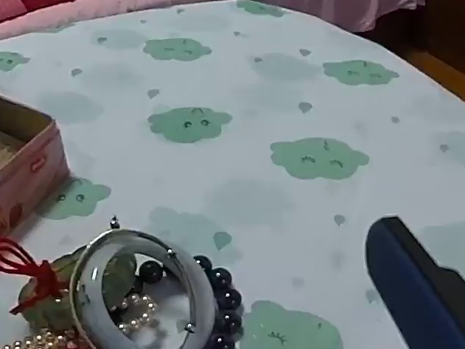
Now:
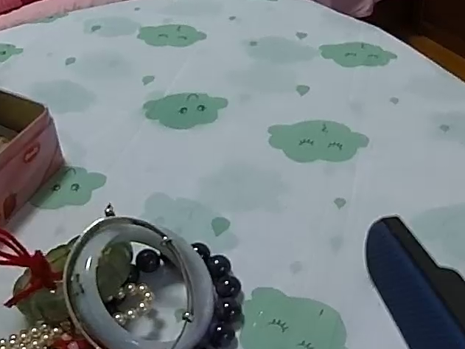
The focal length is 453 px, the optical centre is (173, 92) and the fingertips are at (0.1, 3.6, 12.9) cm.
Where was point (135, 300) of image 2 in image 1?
[138, 310]
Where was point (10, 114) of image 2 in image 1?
[17, 124]
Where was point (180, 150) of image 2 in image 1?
[185, 164]
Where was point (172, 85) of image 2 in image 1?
[177, 100]
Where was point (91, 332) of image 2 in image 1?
[95, 340]
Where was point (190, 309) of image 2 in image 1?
[192, 320]
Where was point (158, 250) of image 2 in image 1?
[162, 262]
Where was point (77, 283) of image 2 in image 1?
[83, 293]
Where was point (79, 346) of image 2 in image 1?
out of view
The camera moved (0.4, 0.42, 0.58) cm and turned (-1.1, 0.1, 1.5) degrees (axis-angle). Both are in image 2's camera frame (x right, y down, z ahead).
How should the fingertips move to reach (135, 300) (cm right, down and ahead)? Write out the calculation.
Match in image 1: (138, 310)
Lens distortion: too large to triangulate
Depth ~ 20.3 cm
Right of the camera ~ -1.9 cm
Down from the camera ~ 10.1 cm
Offset = (right, down, depth) - fingertips = (-1.9, 10.1, 20.3) - (0.1, 3.6, 12.9) = (-2.0, 6.5, 7.4) cm
Would the fingertips close on that exact spot? no
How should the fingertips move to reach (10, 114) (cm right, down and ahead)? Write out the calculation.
Match in image 1: (17, 124)
Lens distortion: small
Corrected for the turn = (17, 124) rotated by (1.1, -0.1, -1.5) degrees = (17, 119)
Disparity in x = 17 - 10 = 7 px, too small to triangulate
Depth ~ 33.5 cm
Right of the camera ~ -12.6 cm
Down from the camera ~ 1.7 cm
Offset = (right, down, depth) - fingertips = (-12.6, 1.7, 33.5) - (0.1, 3.6, 12.9) = (-12.7, -1.9, 20.6) cm
Would the fingertips close on that exact spot? no
